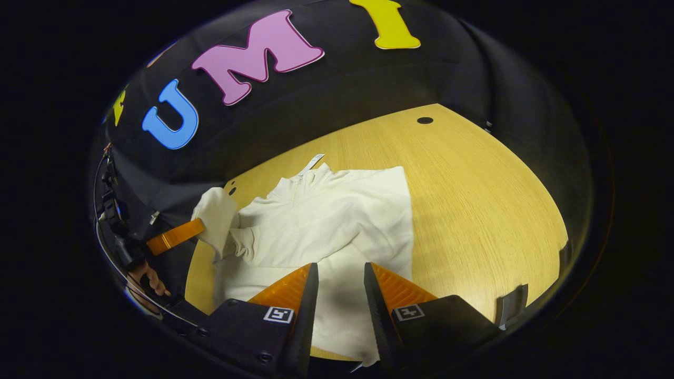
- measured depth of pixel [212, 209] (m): 0.288
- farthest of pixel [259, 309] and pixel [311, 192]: pixel [311, 192]
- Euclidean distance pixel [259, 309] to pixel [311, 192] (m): 0.368
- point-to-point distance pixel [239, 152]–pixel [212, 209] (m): 0.462
